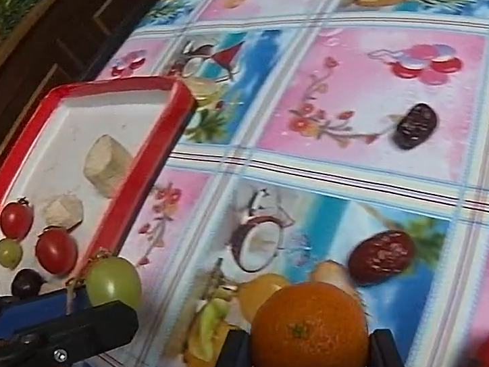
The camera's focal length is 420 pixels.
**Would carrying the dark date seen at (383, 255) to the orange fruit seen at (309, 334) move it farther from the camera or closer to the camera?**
closer

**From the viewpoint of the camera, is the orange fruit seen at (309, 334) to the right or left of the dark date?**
left

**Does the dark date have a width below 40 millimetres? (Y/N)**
Y

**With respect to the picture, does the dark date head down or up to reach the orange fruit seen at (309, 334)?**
down

